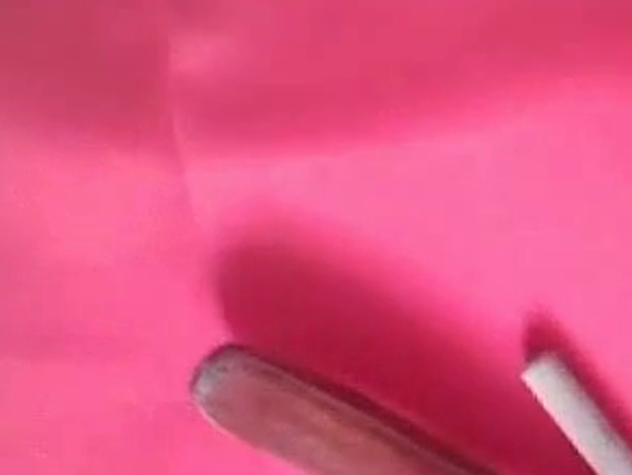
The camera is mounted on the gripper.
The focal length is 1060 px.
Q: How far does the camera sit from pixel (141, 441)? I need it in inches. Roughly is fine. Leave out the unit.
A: 7
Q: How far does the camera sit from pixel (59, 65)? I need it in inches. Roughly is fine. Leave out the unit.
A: 7
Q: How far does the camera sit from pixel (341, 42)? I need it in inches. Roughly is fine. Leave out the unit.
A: 6
